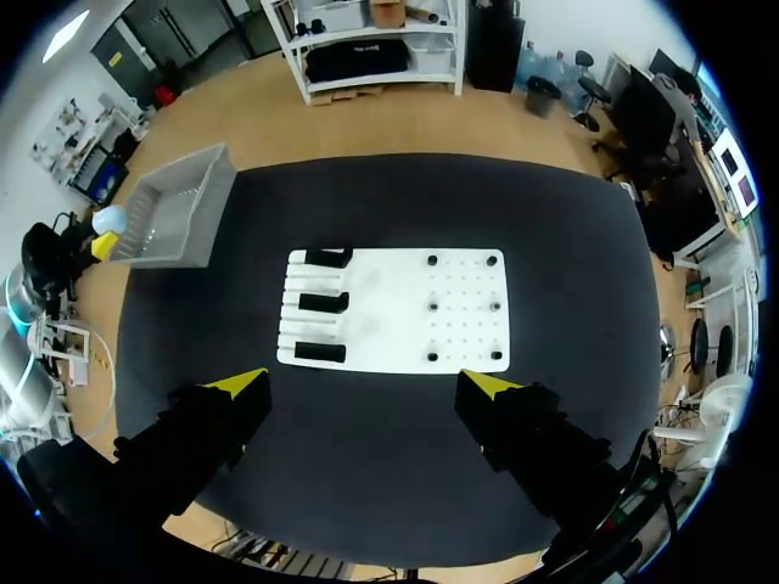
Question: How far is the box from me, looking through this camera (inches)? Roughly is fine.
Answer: 18

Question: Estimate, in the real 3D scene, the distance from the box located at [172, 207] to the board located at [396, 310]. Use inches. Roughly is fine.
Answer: 23

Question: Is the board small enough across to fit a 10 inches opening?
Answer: Yes

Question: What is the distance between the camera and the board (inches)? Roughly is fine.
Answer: 12

